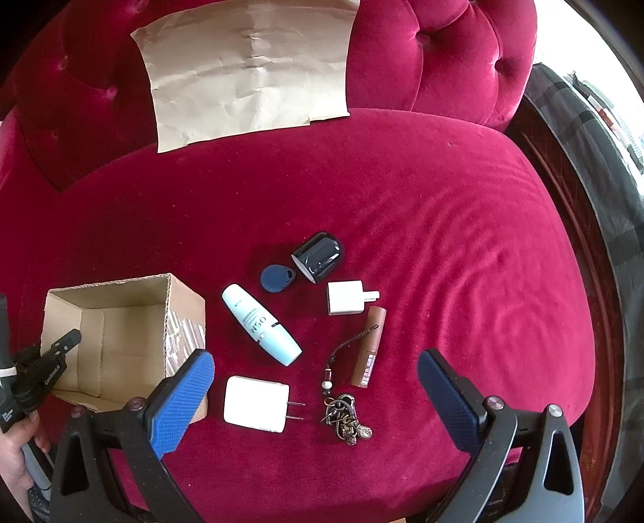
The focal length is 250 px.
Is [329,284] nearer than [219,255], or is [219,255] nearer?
[329,284]

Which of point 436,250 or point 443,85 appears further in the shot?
point 443,85

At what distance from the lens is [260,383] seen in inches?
7.38

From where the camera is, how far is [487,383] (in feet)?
0.682

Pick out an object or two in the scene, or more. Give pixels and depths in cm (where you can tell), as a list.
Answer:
- brown lipstick tube (367, 346): 20.5 cm
- black cylinder (318, 258): 20.9 cm
- small white plug adapter (347, 298): 20.6 cm
- light blue tube (260, 324): 20.3 cm
- white charger (256, 402): 18.0 cm
- tufted backrest (443, 53)

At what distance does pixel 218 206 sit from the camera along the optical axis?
264 millimetres

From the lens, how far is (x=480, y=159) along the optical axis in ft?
0.994

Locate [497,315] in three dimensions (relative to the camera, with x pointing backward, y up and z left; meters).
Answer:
(-0.232, -0.042, -0.209)

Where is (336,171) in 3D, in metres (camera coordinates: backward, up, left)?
(-0.280, 0.130, -0.022)

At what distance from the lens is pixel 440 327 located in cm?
22.6

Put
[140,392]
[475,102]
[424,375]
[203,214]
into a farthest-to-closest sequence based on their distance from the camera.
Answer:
[475,102] > [203,214] > [140,392] > [424,375]

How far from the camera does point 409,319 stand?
228mm

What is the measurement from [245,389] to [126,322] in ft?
0.537

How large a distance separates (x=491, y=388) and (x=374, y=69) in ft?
1.557

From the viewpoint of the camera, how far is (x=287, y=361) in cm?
20.0

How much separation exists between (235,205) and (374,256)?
165 mm

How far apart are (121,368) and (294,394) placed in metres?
0.196

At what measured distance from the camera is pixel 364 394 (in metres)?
0.205
